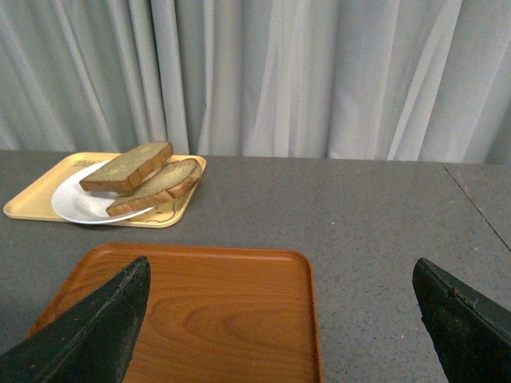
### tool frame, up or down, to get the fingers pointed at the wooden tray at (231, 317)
Shift down.

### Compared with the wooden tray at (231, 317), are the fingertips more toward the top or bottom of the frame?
The fingertips are nearer the top of the frame than the wooden tray at (231, 317).

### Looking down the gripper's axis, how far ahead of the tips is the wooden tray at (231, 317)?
Roughly 16 cm ahead of the tips.

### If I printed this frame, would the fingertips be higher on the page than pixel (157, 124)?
No.

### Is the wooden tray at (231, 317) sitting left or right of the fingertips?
Going by the photo, left.

